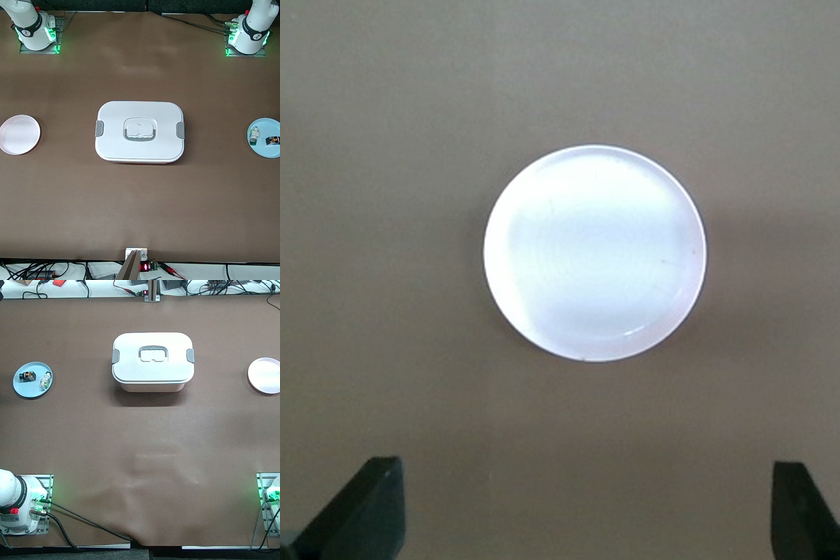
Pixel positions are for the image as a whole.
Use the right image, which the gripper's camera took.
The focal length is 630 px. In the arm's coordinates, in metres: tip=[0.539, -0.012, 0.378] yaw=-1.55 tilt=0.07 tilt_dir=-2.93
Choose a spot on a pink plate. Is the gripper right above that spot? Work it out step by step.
Pink plate: pixel (597, 253)
Going straight down, the gripper lands at: (613, 235)
Offset right in the image ≈ -0.014 m
Offset up in the image ≈ -0.016 m
Image right, in the arm's axes = (cos(yaw), sin(yaw)) = (cos(-1.55), sin(-1.55)) = (0.021, -1.000)
Image up, in the arm's axes = (-sin(yaw), cos(yaw)) = (1.000, 0.021)
Move = offset right * image right + offset up * image up = -0.014 * (0.021, -1.000) + (-0.016) * (1.000, 0.021) = (-0.016, 0.014) m
Target = tip + move = (0.539, -0.012) + (-0.016, 0.014) = (0.523, 0.002) m
Length of the move = sqrt((-0.016)^2 + 0.014^2) = 0.021 m
Lined up (within 0.02 m)? 0.021 >= 0.02, so no
